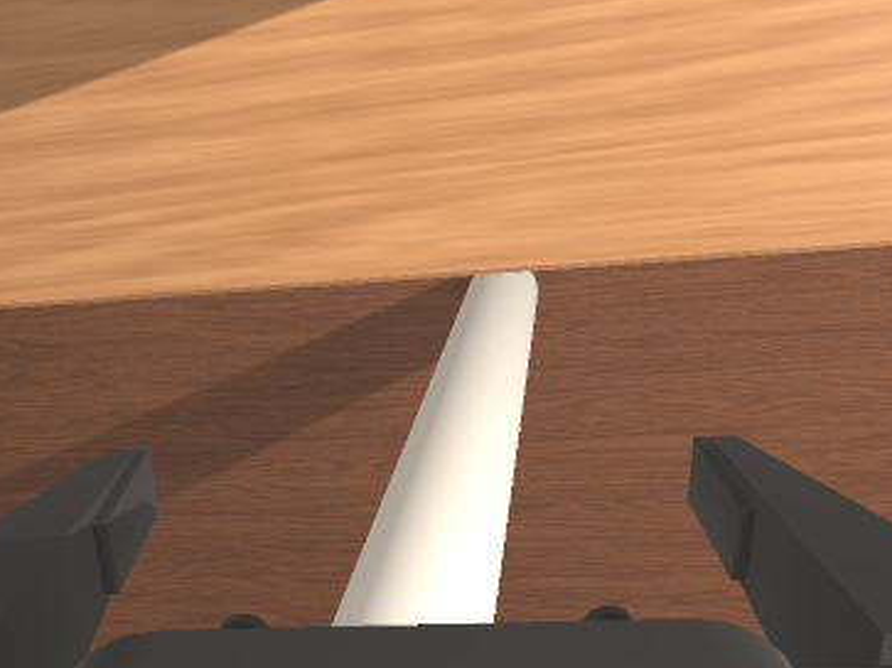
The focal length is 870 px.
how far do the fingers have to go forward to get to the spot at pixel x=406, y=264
Approx. 12.6 centimeters.
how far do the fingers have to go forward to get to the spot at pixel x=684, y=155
Approx. 11.3 centimeters.
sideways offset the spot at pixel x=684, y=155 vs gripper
7.3 centimeters to the right.
